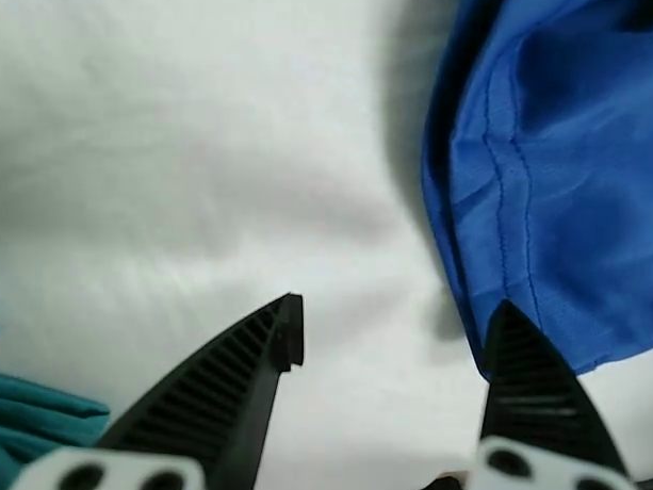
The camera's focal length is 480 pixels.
Does the spot at pixel <19, 159> fall at a range of less than 8.9 centimeters from the camera?
1: Yes 2: No
2
How far does the camera sit from the spot at pixel <124, 130>?
1: 33.5 centimeters 2: 11.3 centimeters 3: 16.3 centimeters 4: 23.3 centimeters
2
How far does the spot at pixel <124, 130> sit from the spot at pixel <525, 419>?
1: 2.8 centimeters 2: 10.5 centimeters 3: 5.4 centimeters
2
